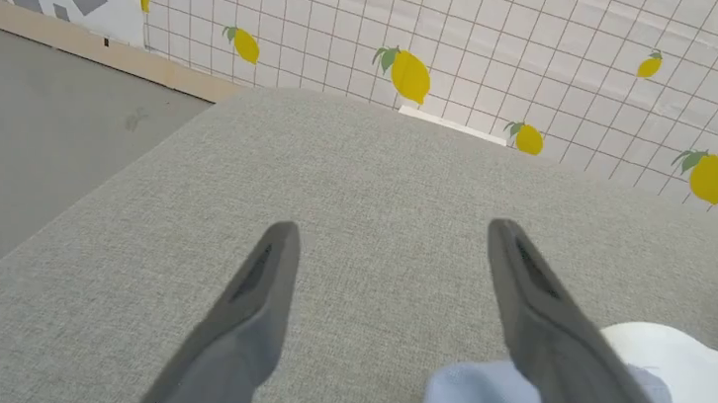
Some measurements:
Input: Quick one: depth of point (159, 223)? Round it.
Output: 27 centimeters
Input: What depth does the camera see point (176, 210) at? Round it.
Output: 28 centimeters
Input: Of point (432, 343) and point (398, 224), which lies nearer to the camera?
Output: Point (432, 343)
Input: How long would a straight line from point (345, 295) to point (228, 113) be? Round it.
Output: 21 centimeters
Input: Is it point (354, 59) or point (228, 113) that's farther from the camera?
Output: Point (354, 59)
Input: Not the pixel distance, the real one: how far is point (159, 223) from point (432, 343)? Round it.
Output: 16 centimeters
